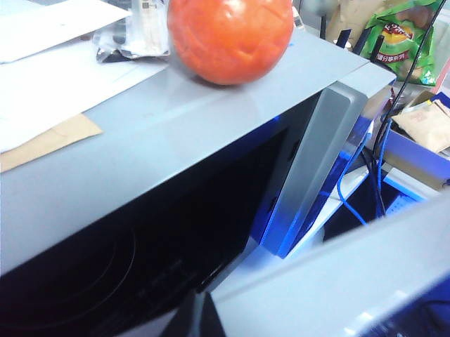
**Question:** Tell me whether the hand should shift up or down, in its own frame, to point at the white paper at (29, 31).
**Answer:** up

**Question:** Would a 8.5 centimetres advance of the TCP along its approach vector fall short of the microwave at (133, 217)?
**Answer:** No.

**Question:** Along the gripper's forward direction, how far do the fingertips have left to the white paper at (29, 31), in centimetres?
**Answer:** 15.9

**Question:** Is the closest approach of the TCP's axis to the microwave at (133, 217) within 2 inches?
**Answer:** Yes.

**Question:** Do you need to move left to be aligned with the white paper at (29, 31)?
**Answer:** Yes.

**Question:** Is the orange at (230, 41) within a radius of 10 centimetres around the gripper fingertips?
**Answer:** No.

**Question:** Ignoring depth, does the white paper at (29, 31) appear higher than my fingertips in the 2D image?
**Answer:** Yes.

